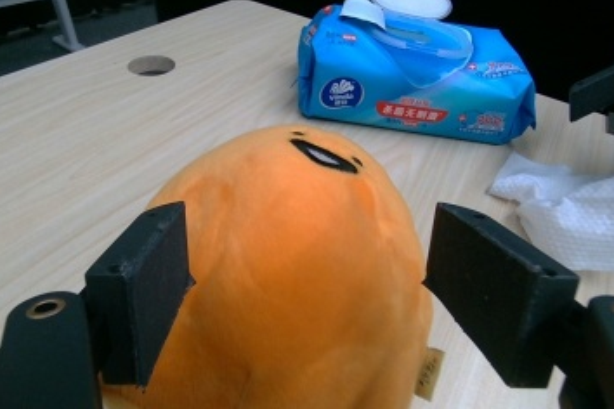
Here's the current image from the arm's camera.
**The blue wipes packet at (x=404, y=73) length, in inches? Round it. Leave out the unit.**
8

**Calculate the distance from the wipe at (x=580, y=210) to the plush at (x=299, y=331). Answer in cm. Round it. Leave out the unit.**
22

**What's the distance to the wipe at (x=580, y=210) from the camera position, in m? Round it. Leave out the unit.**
0.23

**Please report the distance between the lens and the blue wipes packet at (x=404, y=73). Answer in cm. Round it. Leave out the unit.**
31

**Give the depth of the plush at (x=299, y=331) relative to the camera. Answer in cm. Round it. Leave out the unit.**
11

